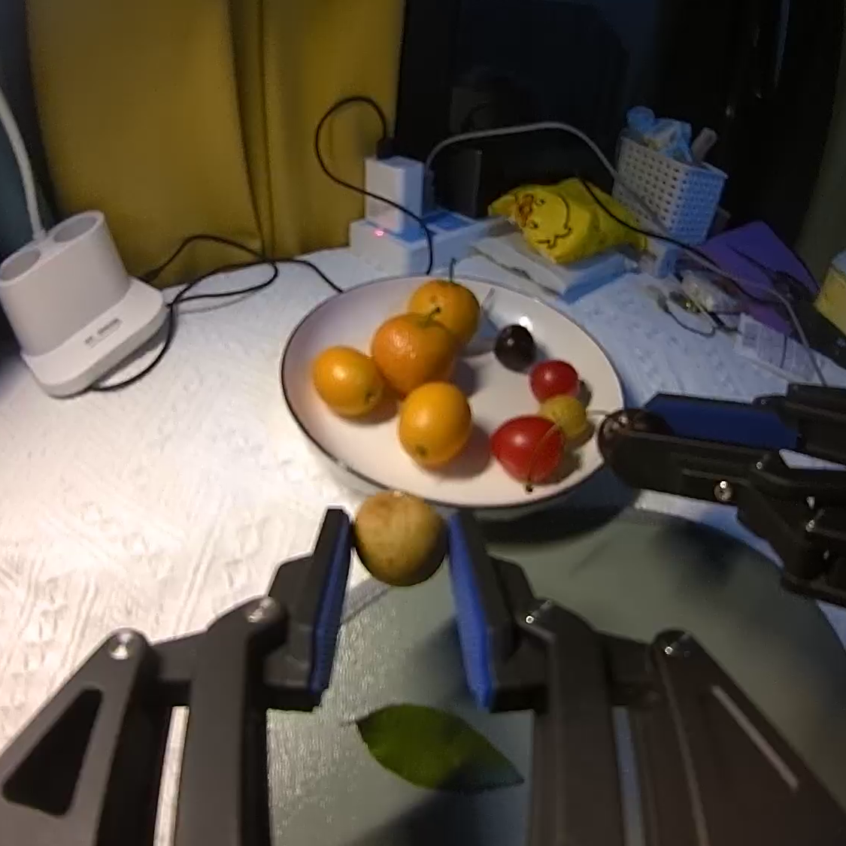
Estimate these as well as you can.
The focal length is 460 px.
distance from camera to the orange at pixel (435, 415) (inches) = 7.7
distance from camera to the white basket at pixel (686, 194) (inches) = 14.3
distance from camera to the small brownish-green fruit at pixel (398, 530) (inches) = 4.4
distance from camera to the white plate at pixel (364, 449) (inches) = 8.5
